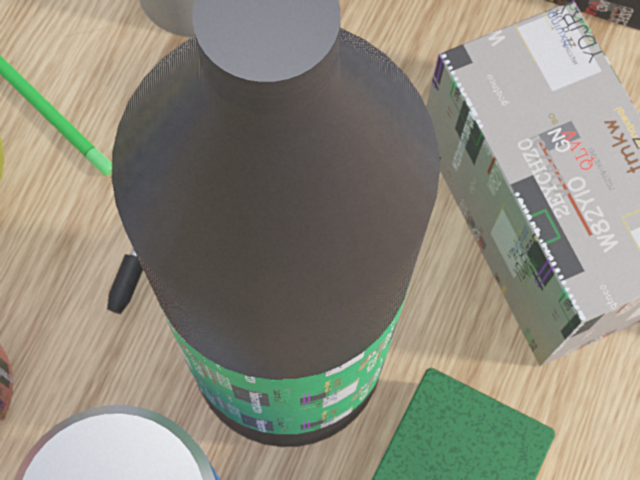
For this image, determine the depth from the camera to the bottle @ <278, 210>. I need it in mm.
265 mm.
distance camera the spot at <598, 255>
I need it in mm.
454 mm.
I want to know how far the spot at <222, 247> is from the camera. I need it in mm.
275 mm.
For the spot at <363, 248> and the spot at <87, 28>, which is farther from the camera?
The spot at <87, 28>.
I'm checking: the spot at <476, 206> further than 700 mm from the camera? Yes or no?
No.
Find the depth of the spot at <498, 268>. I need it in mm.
524 mm.
